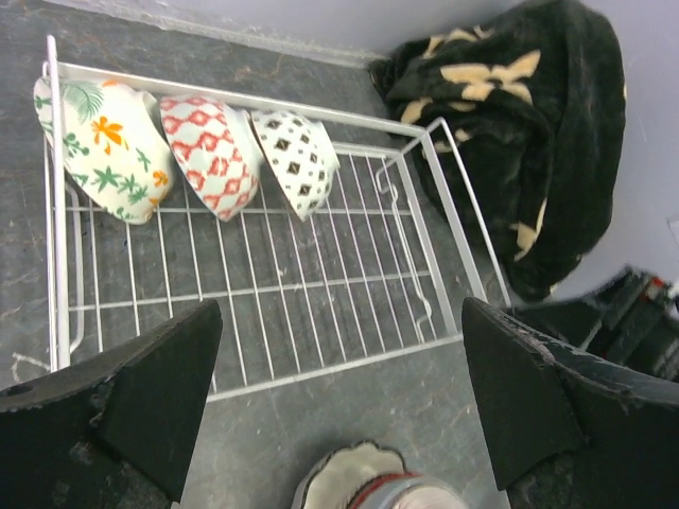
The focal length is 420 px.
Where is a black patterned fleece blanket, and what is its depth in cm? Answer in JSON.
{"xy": [509, 138], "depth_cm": 55.0}
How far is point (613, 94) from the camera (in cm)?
54.5
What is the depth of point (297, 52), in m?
0.612
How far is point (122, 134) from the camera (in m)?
0.280
